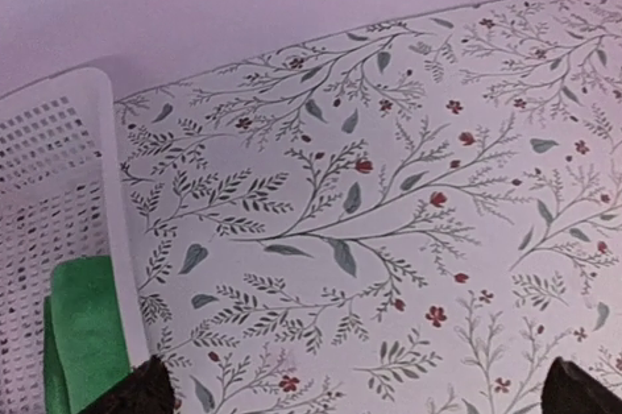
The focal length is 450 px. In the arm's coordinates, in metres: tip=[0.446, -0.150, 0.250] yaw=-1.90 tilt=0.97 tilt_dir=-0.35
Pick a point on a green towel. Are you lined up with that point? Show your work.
Green towel: at (83, 301)
Going straight down, the gripper lands at: (347, 398)
Error right in the picture ≈ -0.190 m
Error up in the picture ≈ 0.050 m
Picture right, in the arm's axes = (cos(yaw), sin(yaw)) = (cos(-1.90), sin(-1.90)) = (-0.323, -0.946)
Picture up, in the arm's axes = (-sin(yaw), cos(yaw)) = (0.946, -0.323)
Move = error right * picture right + error up * picture up = -0.190 * (-0.323, -0.946) + 0.050 * (0.946, -0.323) = (0.109, 0.164) m
Goal = tip + move = (0.446, -0.150) + (0.109, 0.164) = (0.555, 0.014) m
Distance to move = sqrt(0.109^2 + 0.164^2) = 0.197 m
Lined up (within 0.02 m)? 0.197 >= 0.02, so no
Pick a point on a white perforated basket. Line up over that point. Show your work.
White perforated basket: at (30, 199)
Going straight down, the gripper lands at: (347, 398)
Error right in the picture ≈ -0.332 m
Error up in the picture ≈ 0.158 m
Picture right, in the arm's axes = (cos(yaw), sin(yaw)) = (cos(-1.90), sin(-1.90)) = (-0.323, -0.946)
Picture up, in the arm's axes = (-sin(yaw), cos(yaw)) = (0.946, -0.323)
Move = error right * picture right + error up * picture up = -0.332 * (-0.323, -0.946) + 0.158 * (0.946, -0.323) = (0.257, 0.263) m
Goal = tip + move = (0.446, -0.150) + (0.257, 0.263) = (0.703, 0.113) m
Distance to move = sqrt(0.257^2 + 0.263^2) = 0.368 m
Lined up before moving (within 0.02 m)? 0.368 >= 0.02, so no
